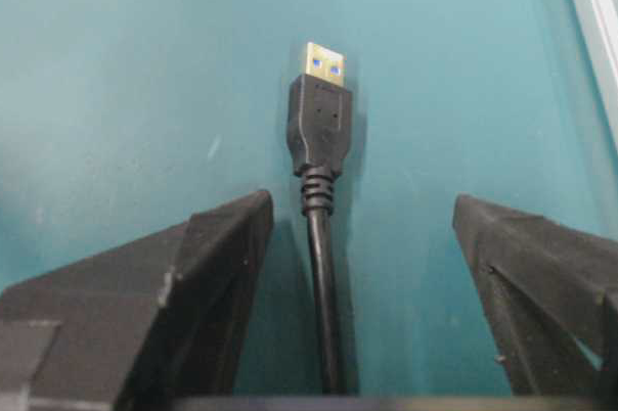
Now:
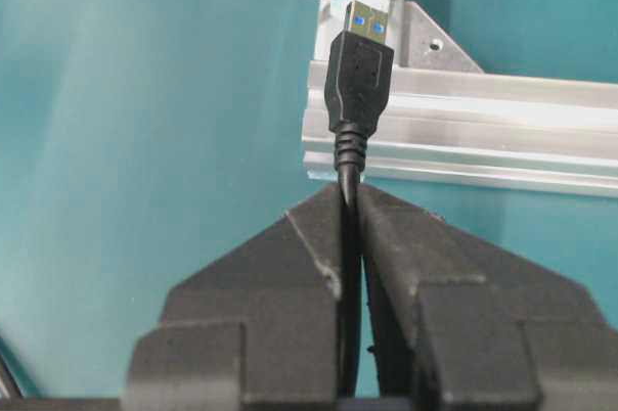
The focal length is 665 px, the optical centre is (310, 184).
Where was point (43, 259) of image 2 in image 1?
out of view
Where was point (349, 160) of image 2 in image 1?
moved
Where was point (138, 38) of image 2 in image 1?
out of view
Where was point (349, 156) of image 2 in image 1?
moved
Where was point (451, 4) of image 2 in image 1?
out of view
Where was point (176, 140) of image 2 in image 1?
out of view
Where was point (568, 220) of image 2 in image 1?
out of view
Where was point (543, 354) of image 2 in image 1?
out of view
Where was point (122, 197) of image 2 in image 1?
out of view
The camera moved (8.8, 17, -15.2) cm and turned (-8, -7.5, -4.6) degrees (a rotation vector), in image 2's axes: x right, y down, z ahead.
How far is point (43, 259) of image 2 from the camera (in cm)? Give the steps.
In image 1: out of view, so can't triangulate
Depth ≈ 23.6 cm
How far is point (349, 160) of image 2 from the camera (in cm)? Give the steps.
In image 1: it moved, so can't triangulate
Depth ≈ 15.7 cm
